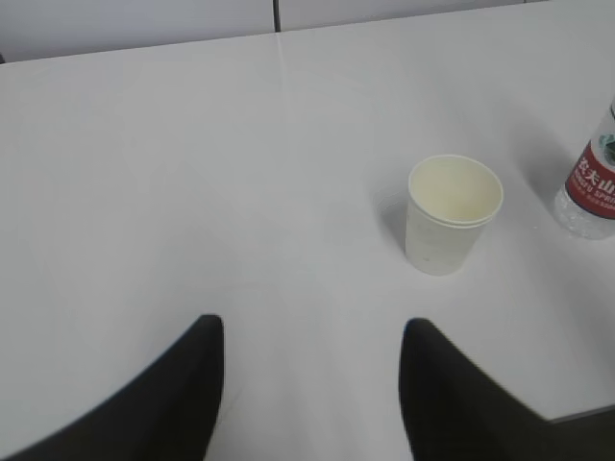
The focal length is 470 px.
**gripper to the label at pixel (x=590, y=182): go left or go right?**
Right

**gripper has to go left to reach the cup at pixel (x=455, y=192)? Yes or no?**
No

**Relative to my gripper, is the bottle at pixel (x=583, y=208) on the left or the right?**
Right

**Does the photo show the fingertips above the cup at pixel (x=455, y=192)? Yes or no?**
No

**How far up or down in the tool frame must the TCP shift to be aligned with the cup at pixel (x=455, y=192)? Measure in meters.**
0.03 meters down

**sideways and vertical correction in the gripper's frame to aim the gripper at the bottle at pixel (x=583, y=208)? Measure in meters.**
0.21 meters right / 0.05 meters down

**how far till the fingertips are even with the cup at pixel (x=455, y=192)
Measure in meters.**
0.24 meters

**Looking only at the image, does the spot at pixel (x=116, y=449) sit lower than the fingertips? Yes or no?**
Yes

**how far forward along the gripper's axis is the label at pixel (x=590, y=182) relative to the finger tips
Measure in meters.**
0.25 meters

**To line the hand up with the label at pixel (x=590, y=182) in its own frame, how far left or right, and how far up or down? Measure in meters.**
0.21 meters right / 0.03 meters down

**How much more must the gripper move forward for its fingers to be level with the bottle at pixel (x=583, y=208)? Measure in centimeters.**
26 centimeters

